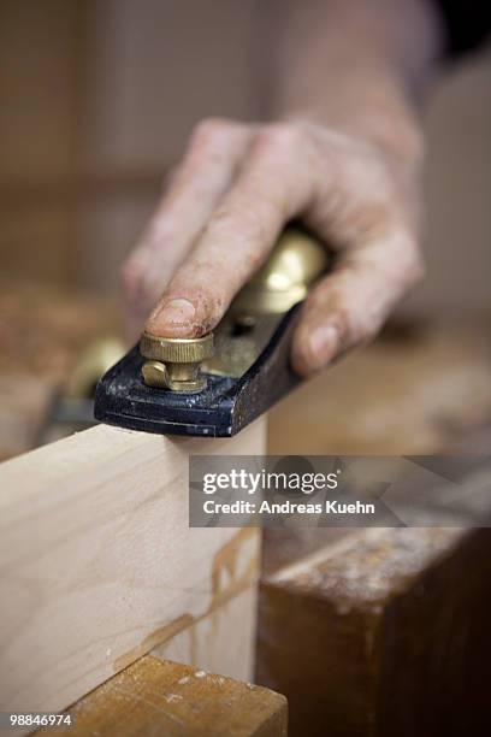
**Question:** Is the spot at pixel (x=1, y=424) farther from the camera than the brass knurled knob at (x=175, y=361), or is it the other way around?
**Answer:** The spot at pixel (x=1, y=424)

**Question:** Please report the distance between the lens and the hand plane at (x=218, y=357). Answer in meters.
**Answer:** 0.522 m

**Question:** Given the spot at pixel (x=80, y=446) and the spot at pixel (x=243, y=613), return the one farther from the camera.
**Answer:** The spot at pixel (x=243, y=613)

